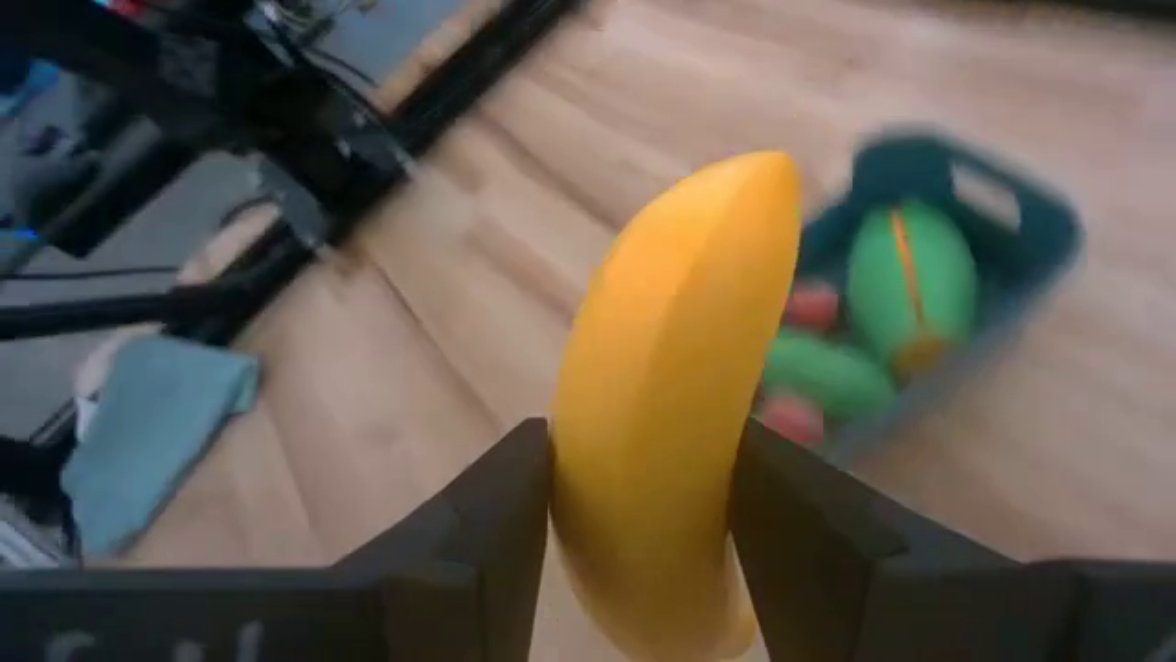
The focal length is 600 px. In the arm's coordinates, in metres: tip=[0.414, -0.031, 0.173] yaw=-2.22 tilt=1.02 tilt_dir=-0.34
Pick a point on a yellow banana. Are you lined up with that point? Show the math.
Yellow banana: pixel (688, 293)
Going straight down, the gripper lands at: (640, 436)
Gap right in the picture ≈ 0.020 m
Gap up in the picture ≈ 0.005 m
Picture right, in the arm's axes = (cos(yaw), sin(yaw)) = (cos(-2.22), sin(-2.22)) = (-0.605, -0.797)
Picture up, in the arm's axes = (-sin(yaw), cos(yaw)) = (0.797, -0.605)
Move = gap right × picture right + gap up × picture up = 0.020 × (-0.605, -0.797) + 0.005 × (0.797, -0.605) = (-0.008, -0.019) m
New position = tip + move = (0.414, -0.031) + (-0.008, -0.019) = (0.406, -0.050) m
Length of the move = √((-0.008)² + (-0.019)²) = 0.021 m
Lined up (within 0.02 m)? 0.021 ≥ 0.02, so no
